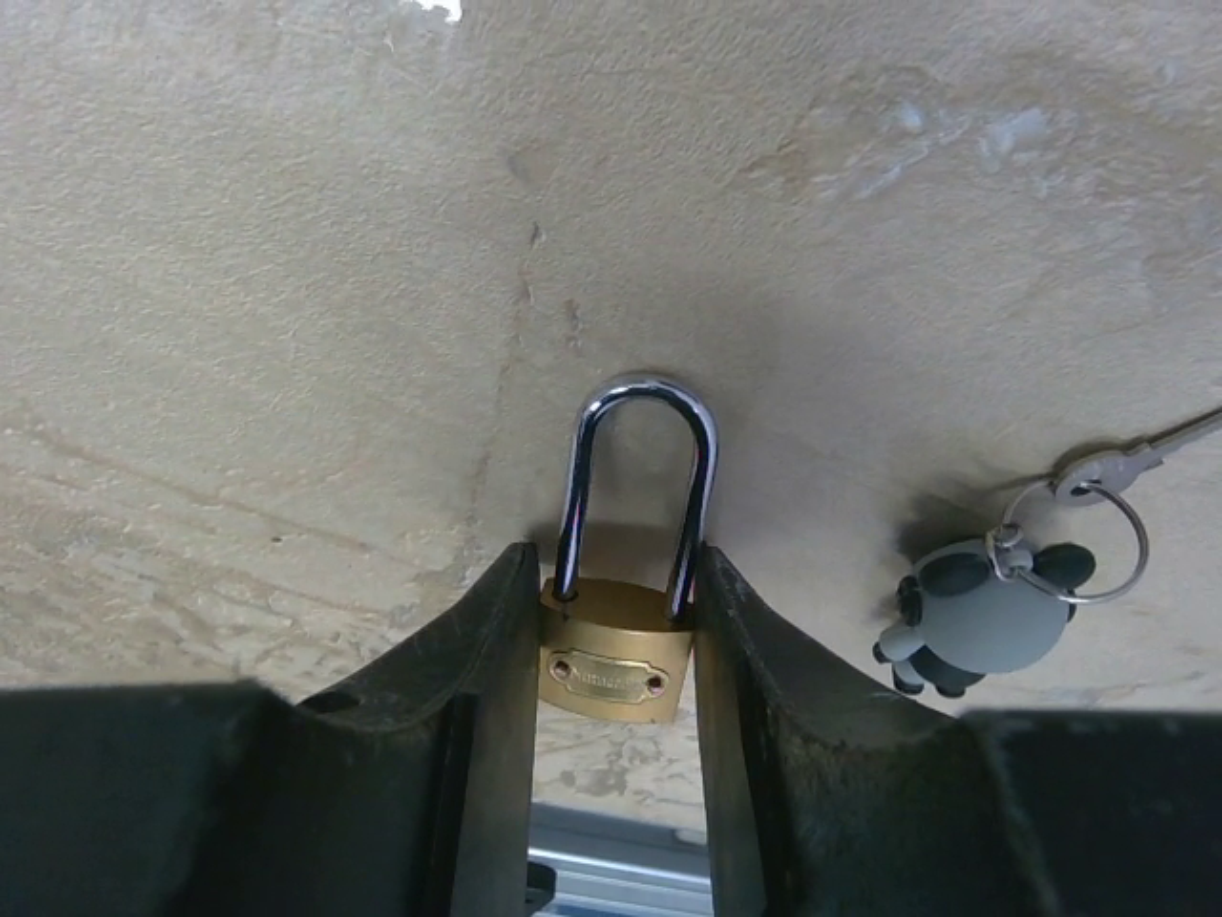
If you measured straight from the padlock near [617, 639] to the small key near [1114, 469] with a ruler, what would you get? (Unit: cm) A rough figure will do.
Approximately 9 centimeters.
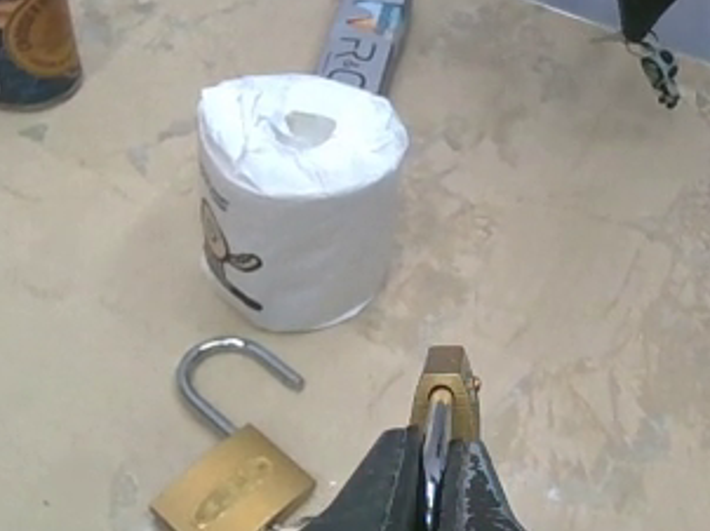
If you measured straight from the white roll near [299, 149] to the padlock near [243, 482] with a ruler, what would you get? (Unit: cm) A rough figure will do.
Approximately 17 centimeters.
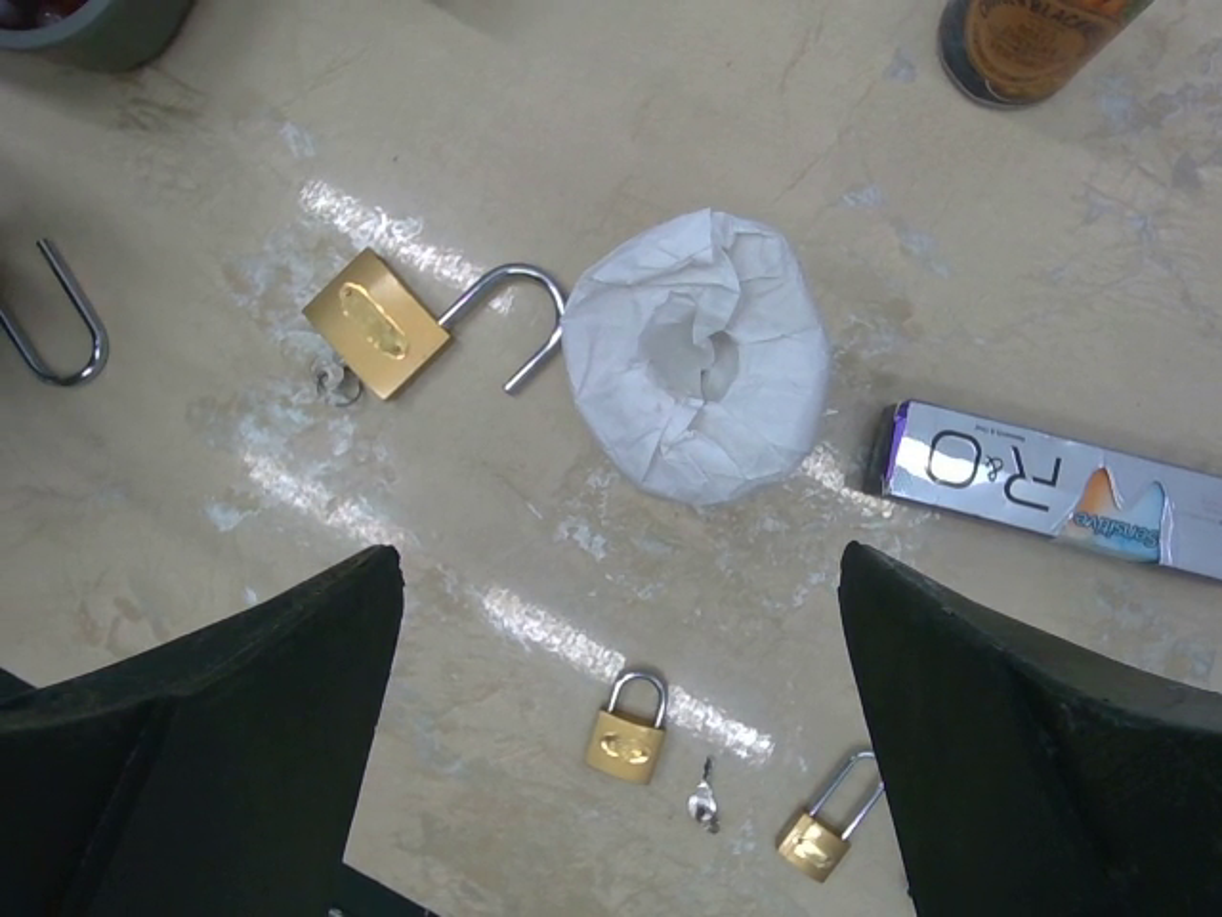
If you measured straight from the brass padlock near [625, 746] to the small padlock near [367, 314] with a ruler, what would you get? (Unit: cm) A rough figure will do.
Approximately 26 centimeters.
